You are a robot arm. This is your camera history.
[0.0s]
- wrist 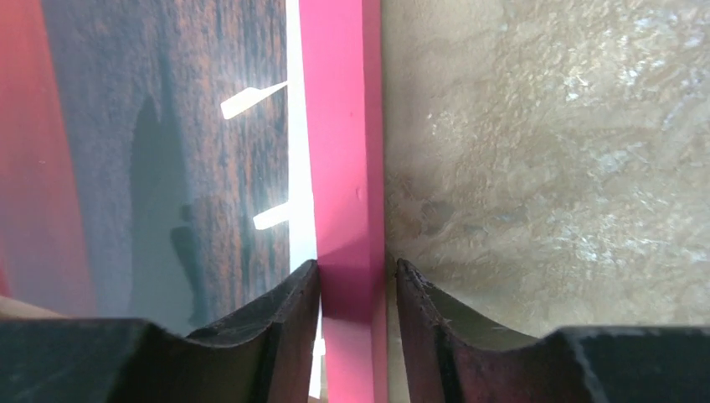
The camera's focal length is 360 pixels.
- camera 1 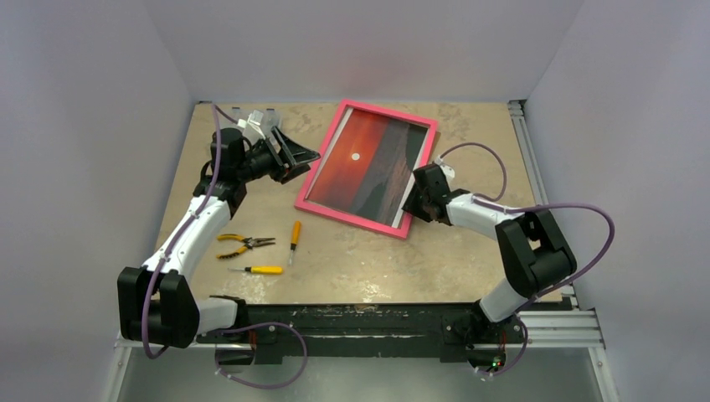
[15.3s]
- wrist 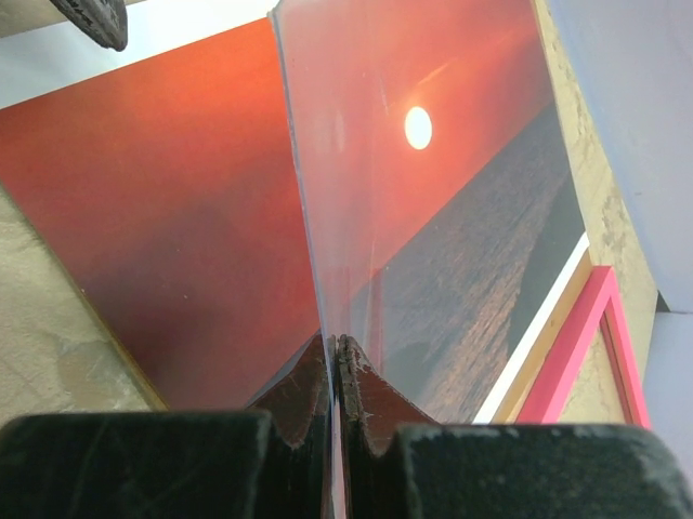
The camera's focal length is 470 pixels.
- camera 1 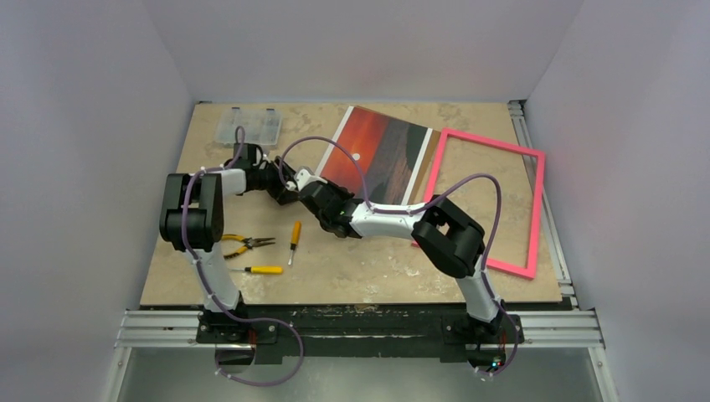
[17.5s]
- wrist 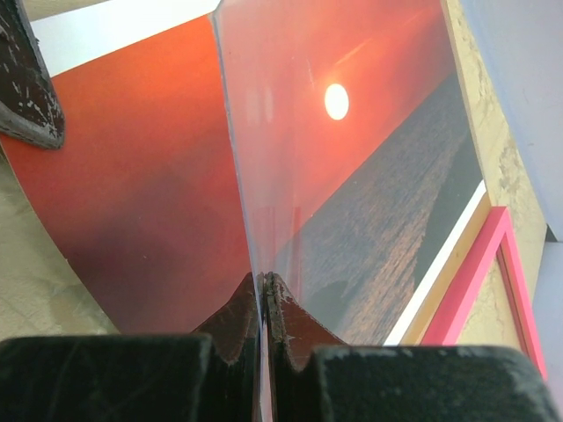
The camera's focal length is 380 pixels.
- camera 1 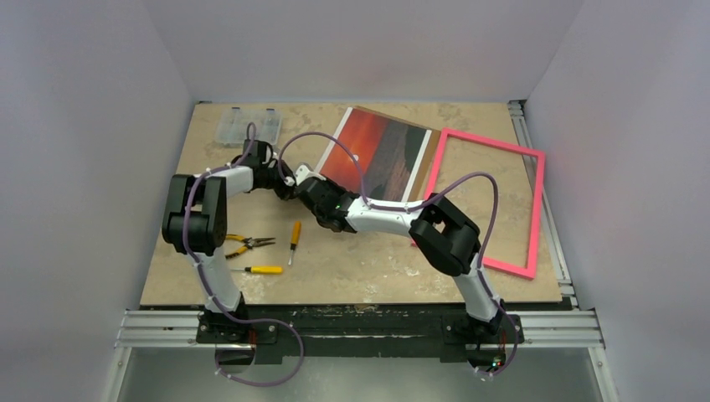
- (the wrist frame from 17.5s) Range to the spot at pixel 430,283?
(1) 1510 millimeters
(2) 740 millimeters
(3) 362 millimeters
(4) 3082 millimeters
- (3)
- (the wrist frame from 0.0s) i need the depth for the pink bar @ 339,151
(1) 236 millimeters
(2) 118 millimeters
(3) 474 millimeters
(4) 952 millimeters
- (2)
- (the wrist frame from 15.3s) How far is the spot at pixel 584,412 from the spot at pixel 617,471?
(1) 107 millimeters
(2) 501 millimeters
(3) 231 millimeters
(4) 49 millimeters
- (2)
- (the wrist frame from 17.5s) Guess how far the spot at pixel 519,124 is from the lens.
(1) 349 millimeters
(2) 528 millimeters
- (2)
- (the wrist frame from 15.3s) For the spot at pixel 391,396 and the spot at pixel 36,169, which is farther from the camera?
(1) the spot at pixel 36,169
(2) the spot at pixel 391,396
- (1)
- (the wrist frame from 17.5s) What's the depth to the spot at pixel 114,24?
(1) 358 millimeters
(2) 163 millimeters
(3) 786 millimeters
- (2)
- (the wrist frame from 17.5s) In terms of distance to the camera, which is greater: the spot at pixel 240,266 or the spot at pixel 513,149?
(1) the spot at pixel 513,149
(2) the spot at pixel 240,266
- (1)
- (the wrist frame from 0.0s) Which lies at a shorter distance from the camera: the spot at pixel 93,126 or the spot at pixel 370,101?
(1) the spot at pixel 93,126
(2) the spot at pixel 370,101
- (2)
